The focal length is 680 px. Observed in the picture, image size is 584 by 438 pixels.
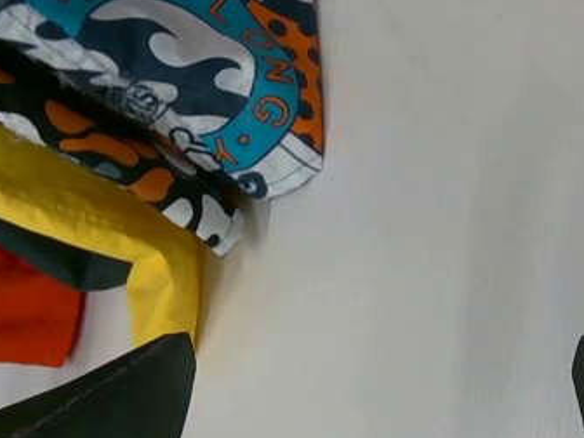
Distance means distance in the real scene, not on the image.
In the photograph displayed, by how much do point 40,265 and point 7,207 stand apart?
12.2 centimetres

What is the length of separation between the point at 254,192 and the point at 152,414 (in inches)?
11.11

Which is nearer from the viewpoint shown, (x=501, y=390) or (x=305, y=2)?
(x=501, y=390)

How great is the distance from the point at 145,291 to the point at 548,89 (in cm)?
26.7

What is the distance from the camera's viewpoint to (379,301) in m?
0.345

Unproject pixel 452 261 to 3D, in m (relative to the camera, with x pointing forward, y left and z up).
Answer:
(0.315, -0.074, -0.019)

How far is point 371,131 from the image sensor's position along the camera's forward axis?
37.0cm

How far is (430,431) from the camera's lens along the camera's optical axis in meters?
0.309

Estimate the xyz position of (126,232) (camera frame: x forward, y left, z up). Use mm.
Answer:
(400, 90, -7)

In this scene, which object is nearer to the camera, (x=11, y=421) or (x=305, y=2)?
(x=11, y=421)

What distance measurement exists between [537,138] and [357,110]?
4.52 inches

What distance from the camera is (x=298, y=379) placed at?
38.0cm

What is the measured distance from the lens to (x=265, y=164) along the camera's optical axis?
395mm

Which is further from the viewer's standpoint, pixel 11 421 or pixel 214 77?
pixel 214 77

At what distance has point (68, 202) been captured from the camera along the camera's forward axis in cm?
38.3

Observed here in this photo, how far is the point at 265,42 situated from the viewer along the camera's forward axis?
0.385m

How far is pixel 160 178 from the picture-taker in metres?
0.388

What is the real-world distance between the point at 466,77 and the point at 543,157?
60mm

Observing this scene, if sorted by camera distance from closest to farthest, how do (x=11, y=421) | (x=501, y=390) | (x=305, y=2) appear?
(x=11, y=421) < (x=501, y=390) < (x=305, y=2)

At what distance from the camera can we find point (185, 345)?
0.488 feet

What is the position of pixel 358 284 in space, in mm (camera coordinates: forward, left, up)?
(358, -35, -33)

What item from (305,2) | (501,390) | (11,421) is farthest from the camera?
(305,2)

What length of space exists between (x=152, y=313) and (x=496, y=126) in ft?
0.787
